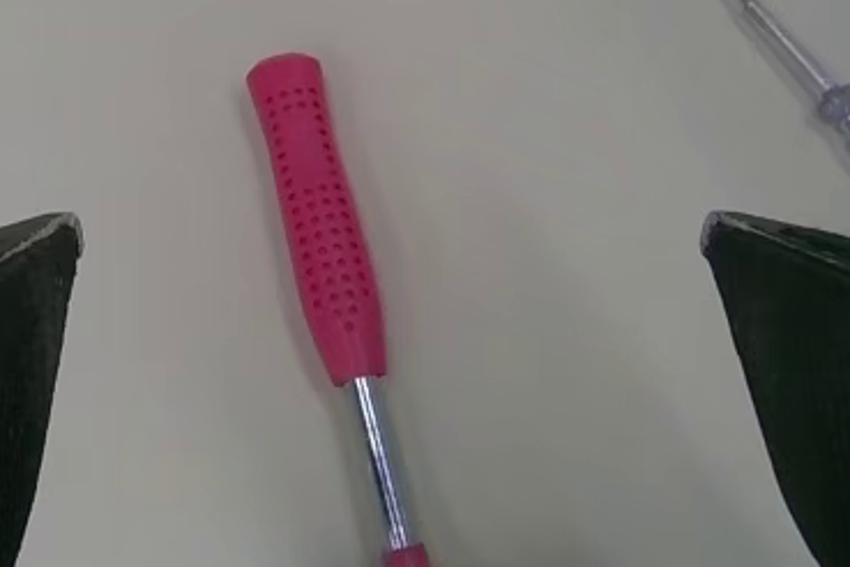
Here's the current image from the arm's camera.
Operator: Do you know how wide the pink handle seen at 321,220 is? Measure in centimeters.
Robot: 2.1 cm or so.
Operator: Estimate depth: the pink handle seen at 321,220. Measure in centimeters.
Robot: 25.8 cm, roughly.
